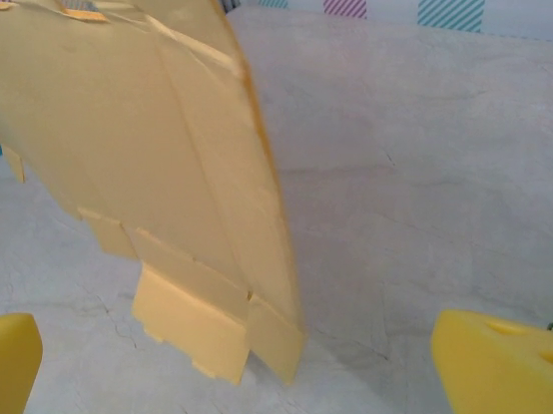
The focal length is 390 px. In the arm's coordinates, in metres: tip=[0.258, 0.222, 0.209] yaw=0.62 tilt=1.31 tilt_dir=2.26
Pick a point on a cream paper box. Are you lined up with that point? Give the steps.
Cream paper box: at (121, 94)
Spot straight below the gripper: below the picture
Error right in the picture ≈ -0.032 m
Error up in the picture ≈ 0.078 m
Picture right, in the arm's axes = (cos(yaw), sin(yaw)) = (cos(0.62), sin(0.62)) = (0.814, 0.581)
Picture up, in the arm's axes = (-sin(yaw), cos(yaw)) = (-0.581, 0.814)
Move = error right × picture right + error up × picture up = -0.032 × (0.814, 0.581) + 0.078 × (-0.581, 0.814) = (-0.071, 0.045) m
Goal = tip + move = (0.258, 0.222) + (-0.071, 0.045) = (0.187, 0.267) m
Length of the move = √((-0.071)² + 0.045²) = 0.084 m
Lined up (within 0.02 m)? 0.084 ≥ 0.02, so no
